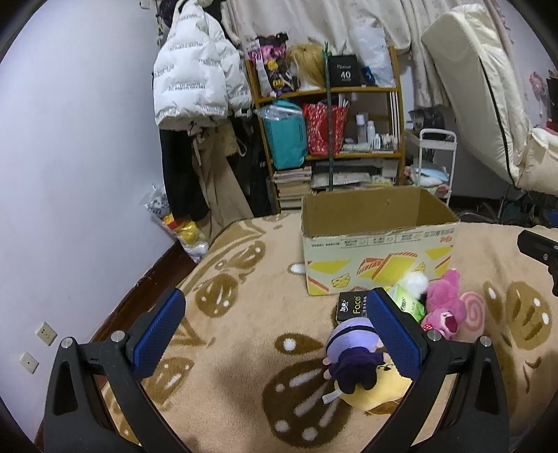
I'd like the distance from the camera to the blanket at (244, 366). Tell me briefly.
239 millimeters.
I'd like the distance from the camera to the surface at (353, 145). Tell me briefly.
Roughly 974 millimeters from the viewpoint.
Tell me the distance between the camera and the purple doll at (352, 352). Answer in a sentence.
I'd estimate 182 millimeters.
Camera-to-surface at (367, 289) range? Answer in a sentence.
I'd estimate 302 millimeters.
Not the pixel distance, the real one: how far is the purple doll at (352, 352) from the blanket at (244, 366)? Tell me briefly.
About 144 millimeters.
